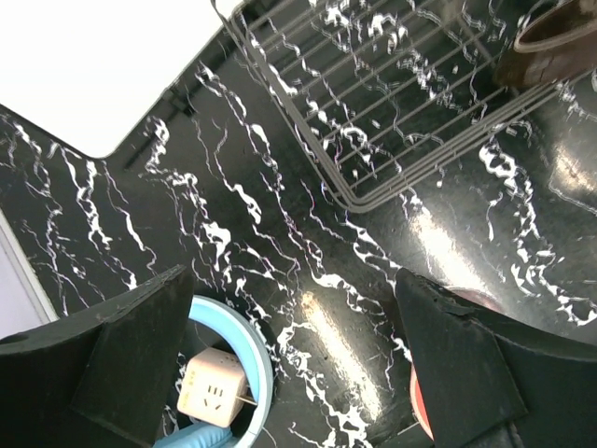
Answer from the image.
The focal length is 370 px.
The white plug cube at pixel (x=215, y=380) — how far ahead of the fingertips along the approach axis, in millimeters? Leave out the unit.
36
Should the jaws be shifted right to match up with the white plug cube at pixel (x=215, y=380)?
No
